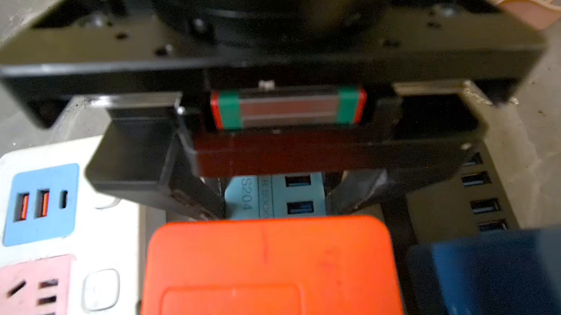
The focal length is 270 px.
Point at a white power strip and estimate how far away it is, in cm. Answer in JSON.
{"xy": [103, 244], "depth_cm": 12.3}
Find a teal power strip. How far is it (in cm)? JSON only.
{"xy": [279, 196], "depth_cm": 12.4}
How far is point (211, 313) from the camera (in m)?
0.058
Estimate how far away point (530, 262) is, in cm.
6.1
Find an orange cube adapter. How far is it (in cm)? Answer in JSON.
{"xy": [271, 301], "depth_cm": 5.8}
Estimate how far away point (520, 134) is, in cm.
16.8
